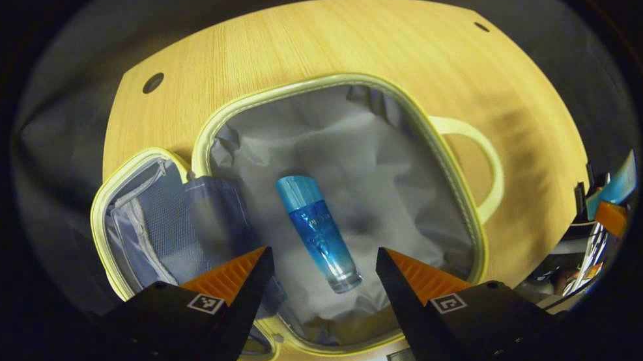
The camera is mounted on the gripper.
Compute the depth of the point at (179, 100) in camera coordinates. 26.5 cm.
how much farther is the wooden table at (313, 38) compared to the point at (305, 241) 8.3 cm.
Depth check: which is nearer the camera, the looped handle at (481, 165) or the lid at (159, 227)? The lid.
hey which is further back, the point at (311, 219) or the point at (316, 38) The point at (316, 38).
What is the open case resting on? The open case is on a light wooden surface.
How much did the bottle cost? Can't tell from the photo.
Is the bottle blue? Yes, it's blue.
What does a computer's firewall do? A firewall filters network traffic to block unwanted connections.
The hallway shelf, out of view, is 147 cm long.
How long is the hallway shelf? The hallway shelf is 147 cm long.
